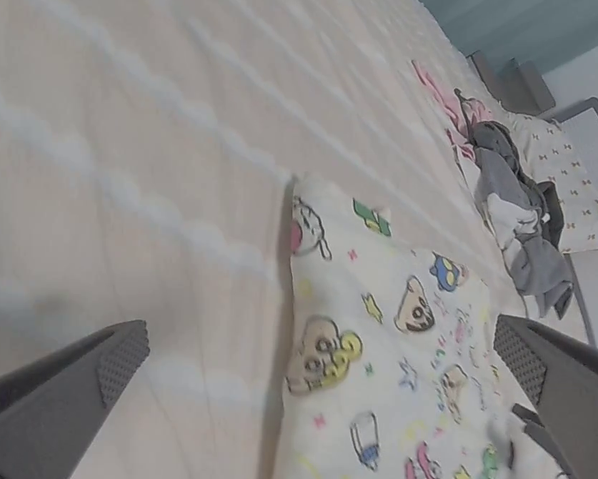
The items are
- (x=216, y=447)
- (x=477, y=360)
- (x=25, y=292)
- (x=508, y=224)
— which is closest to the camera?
(x=25, y=292)

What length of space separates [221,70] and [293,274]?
0.538ft

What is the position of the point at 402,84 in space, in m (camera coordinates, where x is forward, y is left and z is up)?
(0.572, -0.176, 0.256)

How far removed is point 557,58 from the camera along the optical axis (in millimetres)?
1608

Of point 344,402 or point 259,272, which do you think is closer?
point 344,402

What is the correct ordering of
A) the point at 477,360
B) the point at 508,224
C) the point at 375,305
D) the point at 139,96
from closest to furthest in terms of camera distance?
the point at 139,96 < the point at 375,305 < the point at 477,360 < the point at 508,224

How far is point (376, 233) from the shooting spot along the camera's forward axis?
0.908 ft

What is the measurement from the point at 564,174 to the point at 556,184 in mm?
98

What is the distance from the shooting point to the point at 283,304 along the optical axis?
0.245 metres

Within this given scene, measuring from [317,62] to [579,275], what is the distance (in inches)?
60.82

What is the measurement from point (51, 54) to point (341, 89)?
0.308 metres

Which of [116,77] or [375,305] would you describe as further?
[375,305]

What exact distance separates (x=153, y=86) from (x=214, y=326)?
0.150 meters

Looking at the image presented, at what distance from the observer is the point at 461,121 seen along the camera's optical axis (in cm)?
73.6

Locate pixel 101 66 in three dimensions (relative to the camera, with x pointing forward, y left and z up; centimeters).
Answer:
(18.9, 12.0, 9.7)

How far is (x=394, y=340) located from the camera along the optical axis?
0.810ft

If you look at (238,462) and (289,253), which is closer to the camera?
(238,462)

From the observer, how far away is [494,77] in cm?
171.2

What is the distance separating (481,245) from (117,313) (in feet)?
1.880

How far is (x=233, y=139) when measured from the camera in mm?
255

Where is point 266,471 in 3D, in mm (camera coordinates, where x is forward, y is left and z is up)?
(195, 18, -128)

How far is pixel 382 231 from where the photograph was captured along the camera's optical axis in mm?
288

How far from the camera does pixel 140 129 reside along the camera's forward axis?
0.663 feet
